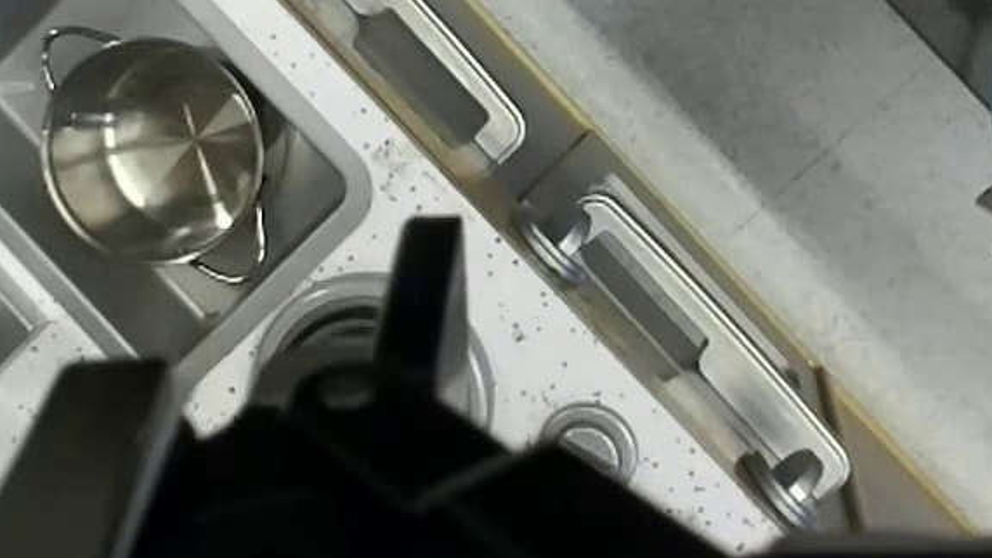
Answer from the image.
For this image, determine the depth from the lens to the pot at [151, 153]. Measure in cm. 74.2 cm
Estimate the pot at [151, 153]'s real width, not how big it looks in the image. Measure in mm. 130 mm
